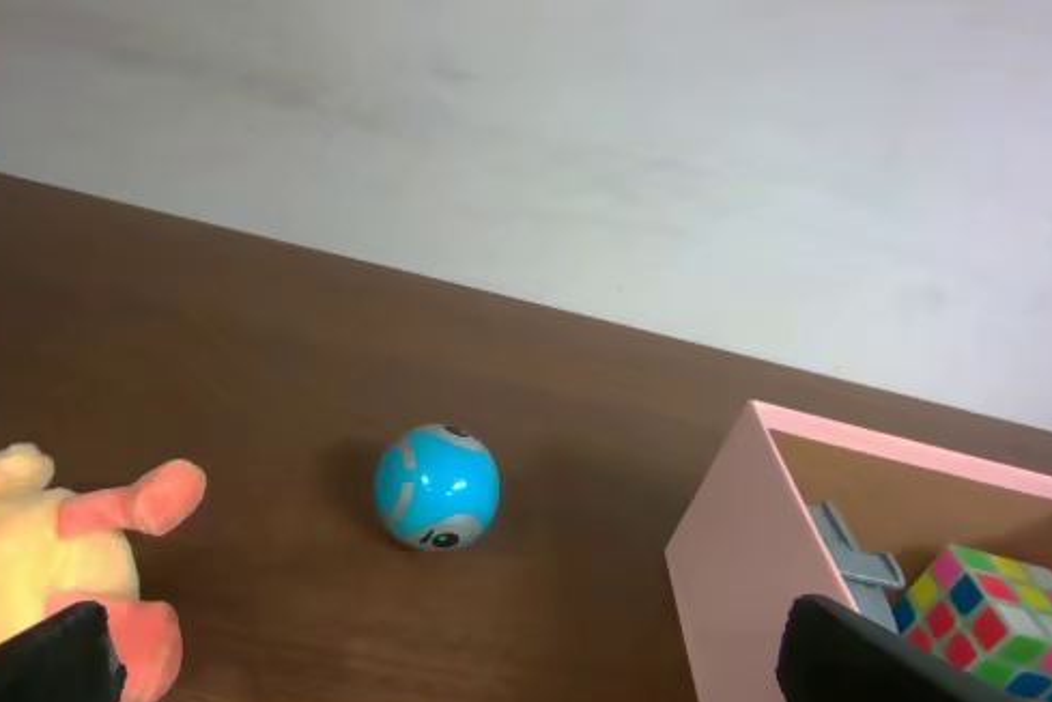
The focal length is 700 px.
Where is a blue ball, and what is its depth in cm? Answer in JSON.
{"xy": [437, 485], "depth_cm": 31.0}
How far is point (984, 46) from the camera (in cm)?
50.7
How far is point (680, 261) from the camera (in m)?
0.605
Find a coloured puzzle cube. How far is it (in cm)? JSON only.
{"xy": [1001, 625], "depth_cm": 31.0}
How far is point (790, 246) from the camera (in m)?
0.593
